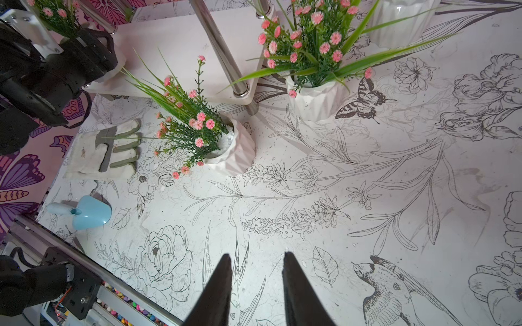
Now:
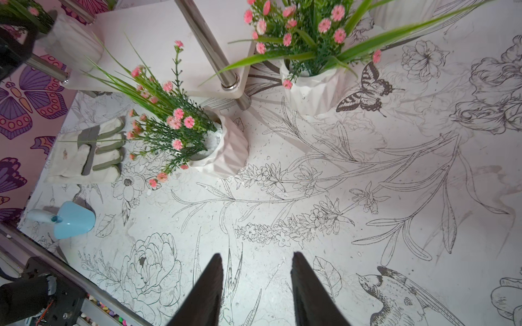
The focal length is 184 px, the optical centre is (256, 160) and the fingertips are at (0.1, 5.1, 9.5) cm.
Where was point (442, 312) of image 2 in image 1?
[426, 295]
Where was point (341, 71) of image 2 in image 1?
[339, 84]
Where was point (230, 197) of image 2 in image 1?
[238, 193]
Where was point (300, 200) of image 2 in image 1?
[302, 196]
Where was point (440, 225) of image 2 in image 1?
[425, 219]
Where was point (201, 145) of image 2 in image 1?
[215, 145]
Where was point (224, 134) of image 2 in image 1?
[236, 136]
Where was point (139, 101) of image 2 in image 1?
[164, 106]
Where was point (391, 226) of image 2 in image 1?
[383, 221]
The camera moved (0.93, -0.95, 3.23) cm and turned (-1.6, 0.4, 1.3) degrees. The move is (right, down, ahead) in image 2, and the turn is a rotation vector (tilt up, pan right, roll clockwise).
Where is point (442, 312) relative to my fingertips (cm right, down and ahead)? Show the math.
In image 1: (426, 295)
Lens distortion: small
With the camera's turn undone = (426, 295) rotated by (1.6, -0.4, -1.3) degrees = (423, 283)
Shift in y = 283 - 312 = -29 px
Pixels from centre = 283 - 160 = 123 px
Depth = (focal length * move down - pixels from centre * move ahead) / shift = (184 * (-0.95) - 123 * 3.23) / (-29) = (-174.8 - 397.29) / (-29) = -572.09 / (-29) = 19.7 cm
Right of the camera ~ 20.0 cm
Down from the camera ~ 15.3 cm
From the fingertips = (right, down, depth) - fingertips = (20.0, 15.3, 19.7) - (0.1, 5.1, 9.5) = (19.9, 10.2, 10.2) cm
Would closing now pinch that exact spot? no
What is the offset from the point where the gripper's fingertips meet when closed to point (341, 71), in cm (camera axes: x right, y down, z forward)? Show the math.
In image 1: (339, 84)
Lens distortion: small
With the camera's turn undone = (339, 84) rotated by (1.6, -0.4, -1.3) degrees = (337, 76)
Shift in y = 76 - 71 = 5 px, too small to triangulate
Estimated depth ~ 22.7 cm
Right of the camera ~ 10.6 cm
Down from the camera ~ -10.2 cm
From the fingertips = (right, down, depth) - fingertips = (10.6, -10.2, 22.7) - (0.1, 5.1, 9.5) = (10.5, -15.3, 13.2) cm
Would closing now pinch that exact spot? no
